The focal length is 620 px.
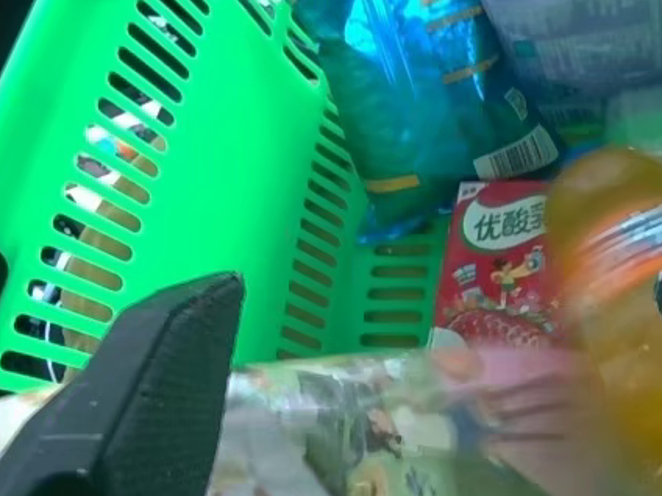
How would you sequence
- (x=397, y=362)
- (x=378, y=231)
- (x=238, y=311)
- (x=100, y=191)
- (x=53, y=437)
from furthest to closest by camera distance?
1. (x=378, y=231)
2. (x=100, y=191)
3. (x=397, y=362)
4. (x=238, y=311)
5. (x=53, y=437)

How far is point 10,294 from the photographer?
7.72 inches

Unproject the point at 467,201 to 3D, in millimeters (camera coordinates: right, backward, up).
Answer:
(63, -279, 21)

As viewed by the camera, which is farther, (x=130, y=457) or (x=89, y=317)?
(x=89, y=317)

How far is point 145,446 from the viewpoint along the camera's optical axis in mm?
69

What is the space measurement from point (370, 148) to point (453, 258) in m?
0.08

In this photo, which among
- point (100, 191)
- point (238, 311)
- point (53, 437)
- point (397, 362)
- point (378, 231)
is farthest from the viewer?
point (378, 231)

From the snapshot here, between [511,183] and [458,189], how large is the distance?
0.03 meters

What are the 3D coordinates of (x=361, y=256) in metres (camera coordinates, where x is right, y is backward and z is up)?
(0.018, -0.346, -0.005)

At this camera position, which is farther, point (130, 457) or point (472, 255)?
point (472, 255)

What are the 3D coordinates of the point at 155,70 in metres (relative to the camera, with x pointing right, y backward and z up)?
(-0.070, -0.254, 0.071)

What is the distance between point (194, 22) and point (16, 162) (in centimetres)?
11.3

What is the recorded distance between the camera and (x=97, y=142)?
0.24 meters

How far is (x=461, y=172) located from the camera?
0.995 feet

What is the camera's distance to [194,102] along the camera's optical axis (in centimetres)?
27.4

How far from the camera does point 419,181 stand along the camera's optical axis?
31.6 cm

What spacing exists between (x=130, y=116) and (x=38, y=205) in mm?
57

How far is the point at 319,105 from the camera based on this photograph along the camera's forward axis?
34.8cm

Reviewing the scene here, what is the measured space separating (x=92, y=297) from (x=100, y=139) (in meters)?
0.06

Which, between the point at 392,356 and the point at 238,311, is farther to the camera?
the point at 392,356

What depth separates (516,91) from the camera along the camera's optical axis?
0.28 m

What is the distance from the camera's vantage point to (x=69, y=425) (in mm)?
66

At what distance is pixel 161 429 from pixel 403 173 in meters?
0.26
